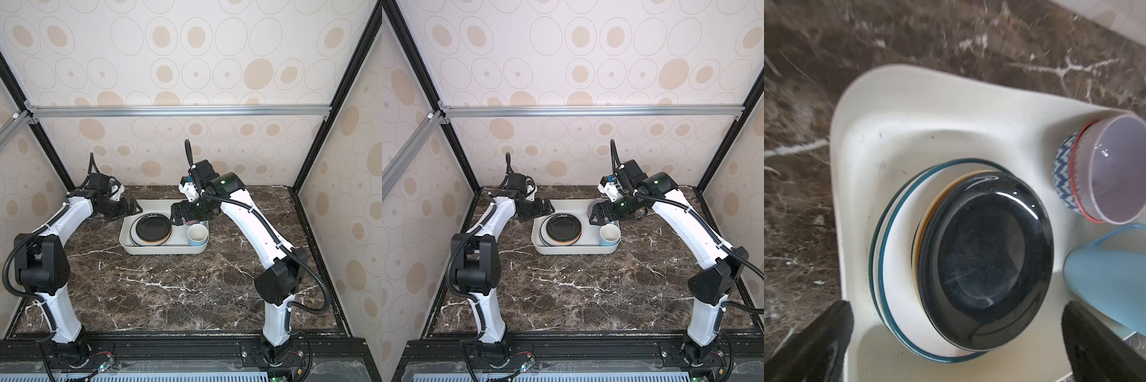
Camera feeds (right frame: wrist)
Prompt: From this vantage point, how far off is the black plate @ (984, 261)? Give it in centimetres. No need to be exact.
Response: ~21 centimetres.

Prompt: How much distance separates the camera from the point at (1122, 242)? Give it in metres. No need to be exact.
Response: ~0.29 metres.

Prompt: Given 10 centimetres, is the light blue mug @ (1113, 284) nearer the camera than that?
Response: No.

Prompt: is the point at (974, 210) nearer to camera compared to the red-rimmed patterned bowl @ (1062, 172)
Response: Yes.

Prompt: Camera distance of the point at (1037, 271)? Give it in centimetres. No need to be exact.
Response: ~22 centimetres.

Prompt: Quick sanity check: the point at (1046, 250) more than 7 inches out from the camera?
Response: Yes.

